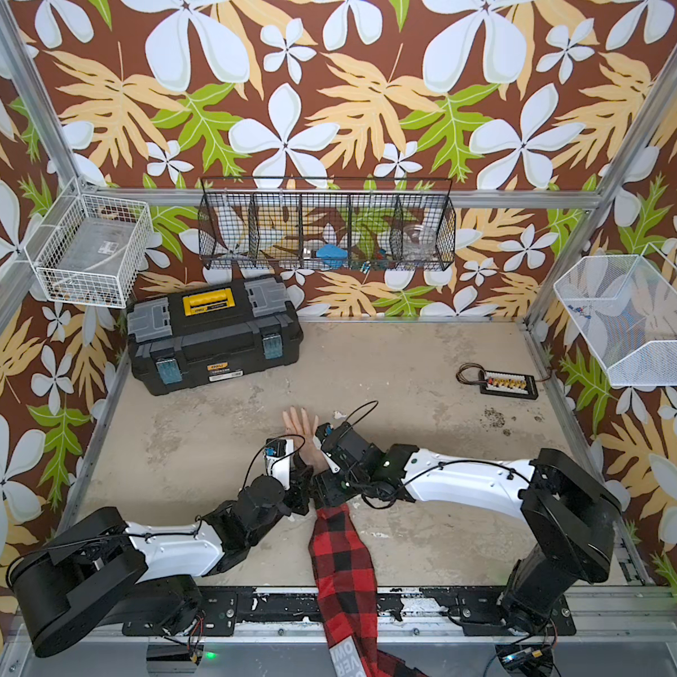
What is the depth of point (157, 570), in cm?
51.5
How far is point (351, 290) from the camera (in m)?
1.190
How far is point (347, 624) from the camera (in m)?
0.725
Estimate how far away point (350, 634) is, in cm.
71.1
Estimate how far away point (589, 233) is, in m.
1.012
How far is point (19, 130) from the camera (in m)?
0.777
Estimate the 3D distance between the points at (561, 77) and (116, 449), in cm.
120.9
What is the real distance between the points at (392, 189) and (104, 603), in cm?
92.5
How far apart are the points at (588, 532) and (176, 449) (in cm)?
81.3
